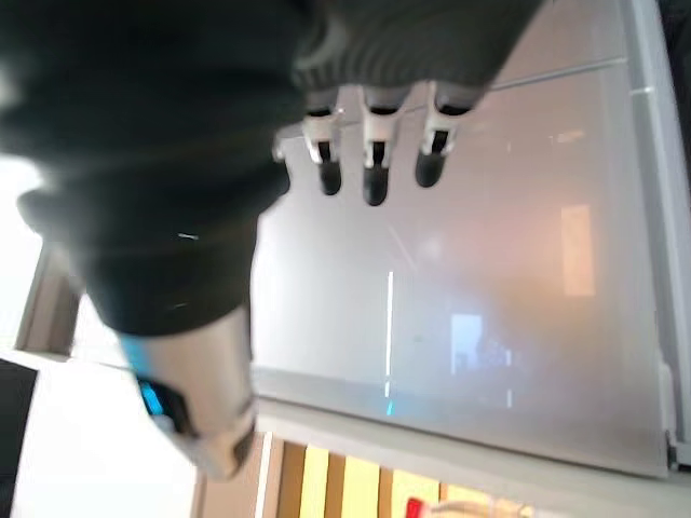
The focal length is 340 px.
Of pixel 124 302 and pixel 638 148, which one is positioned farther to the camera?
pixel 638 148

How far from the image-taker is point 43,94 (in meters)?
0.045

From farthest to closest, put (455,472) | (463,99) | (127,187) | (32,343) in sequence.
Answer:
(32,343) → (455,472) → (463,99) → (127,187)

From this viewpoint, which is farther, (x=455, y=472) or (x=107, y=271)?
(x=455, y=472)

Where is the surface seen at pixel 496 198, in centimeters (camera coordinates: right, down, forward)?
(19.3, -8.9, 39.4)

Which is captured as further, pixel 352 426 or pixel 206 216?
pixel 352 426

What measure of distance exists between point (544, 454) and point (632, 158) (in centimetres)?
30.6

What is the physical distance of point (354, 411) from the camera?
0.394m

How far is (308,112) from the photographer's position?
14.7 cm

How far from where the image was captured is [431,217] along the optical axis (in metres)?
0.422

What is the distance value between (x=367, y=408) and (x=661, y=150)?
16.07 inches

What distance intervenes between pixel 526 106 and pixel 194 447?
1.601 ft

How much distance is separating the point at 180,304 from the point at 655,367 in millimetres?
388

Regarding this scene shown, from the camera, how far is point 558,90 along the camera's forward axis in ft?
1.311

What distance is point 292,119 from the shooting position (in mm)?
63

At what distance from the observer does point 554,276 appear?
34.4 centimetres

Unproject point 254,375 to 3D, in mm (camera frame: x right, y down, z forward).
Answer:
(-102, 136, 465)

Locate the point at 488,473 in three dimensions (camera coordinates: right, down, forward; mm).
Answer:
(128, 159, 274)

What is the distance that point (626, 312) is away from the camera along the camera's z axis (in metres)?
0.309

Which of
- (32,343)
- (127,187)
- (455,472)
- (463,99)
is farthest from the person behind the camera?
(32,343)

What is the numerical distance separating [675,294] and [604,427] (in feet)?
0.454

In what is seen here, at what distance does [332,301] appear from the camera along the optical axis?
1.470ft

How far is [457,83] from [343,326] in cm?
36.3
